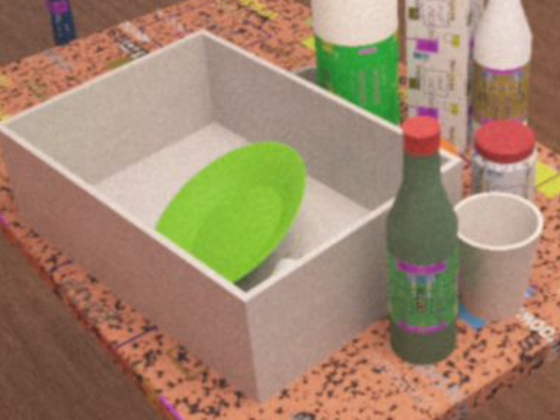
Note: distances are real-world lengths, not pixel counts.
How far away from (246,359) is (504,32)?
0.44 m

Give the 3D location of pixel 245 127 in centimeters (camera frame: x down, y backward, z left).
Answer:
(-9.4, -124.7, 3.9)

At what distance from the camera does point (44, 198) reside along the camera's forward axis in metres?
1.09

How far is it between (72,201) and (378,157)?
0.29m

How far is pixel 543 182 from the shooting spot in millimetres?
1153

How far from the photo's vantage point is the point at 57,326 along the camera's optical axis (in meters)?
2.26

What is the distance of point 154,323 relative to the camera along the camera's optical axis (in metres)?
1.03

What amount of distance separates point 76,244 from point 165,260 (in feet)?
0.57

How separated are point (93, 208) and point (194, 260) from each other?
0.15 m

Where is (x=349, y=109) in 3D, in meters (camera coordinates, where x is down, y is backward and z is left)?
(-0.099, -1.079, -0.069)

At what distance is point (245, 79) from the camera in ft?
3.94

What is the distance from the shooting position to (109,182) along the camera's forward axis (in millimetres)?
1215

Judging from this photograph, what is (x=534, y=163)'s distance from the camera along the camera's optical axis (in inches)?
40.67

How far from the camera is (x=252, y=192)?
1101 millimetres

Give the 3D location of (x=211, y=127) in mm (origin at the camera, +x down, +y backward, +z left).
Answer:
(-96, -1287, 79)

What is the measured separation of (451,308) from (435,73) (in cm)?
32.7

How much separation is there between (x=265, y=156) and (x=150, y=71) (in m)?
0.18

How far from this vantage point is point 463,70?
1145 millimetres
